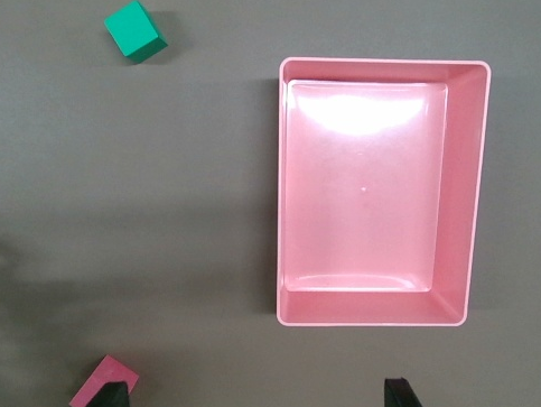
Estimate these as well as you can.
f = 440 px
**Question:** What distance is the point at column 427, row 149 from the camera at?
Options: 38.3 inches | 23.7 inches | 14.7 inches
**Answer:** 23.7 inches

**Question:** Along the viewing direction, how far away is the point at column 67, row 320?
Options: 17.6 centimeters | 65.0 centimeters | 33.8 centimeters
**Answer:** 65.0 centimeters

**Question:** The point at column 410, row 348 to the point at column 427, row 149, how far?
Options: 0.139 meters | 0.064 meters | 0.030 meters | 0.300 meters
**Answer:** 0.300 meters

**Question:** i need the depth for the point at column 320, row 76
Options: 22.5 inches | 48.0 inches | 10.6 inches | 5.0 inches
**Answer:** 22.5 inches

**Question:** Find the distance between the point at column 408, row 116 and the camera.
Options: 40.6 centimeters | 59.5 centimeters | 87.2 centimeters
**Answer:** 59.5 centimeters

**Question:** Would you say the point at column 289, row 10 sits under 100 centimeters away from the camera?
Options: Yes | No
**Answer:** Yes

